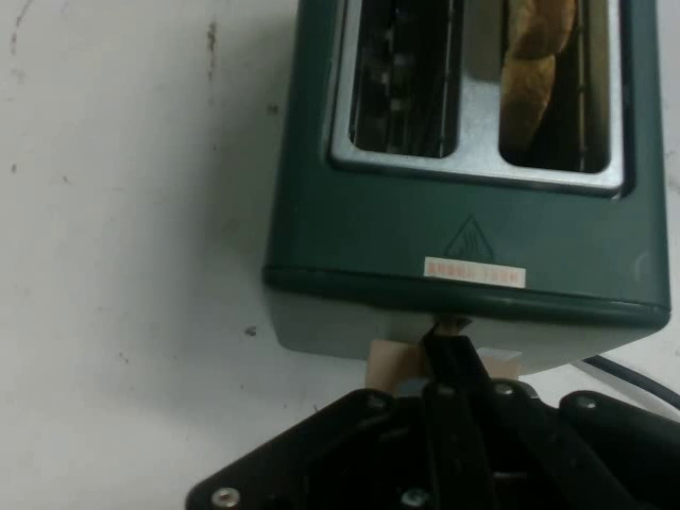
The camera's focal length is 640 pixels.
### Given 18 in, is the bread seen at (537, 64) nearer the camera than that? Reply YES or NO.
YES.

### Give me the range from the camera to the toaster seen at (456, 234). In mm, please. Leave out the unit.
191

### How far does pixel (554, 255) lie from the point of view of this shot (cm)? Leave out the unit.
19.1

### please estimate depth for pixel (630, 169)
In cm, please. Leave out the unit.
19.9

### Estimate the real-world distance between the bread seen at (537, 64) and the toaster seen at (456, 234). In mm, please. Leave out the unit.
64

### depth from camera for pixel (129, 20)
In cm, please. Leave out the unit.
39.0

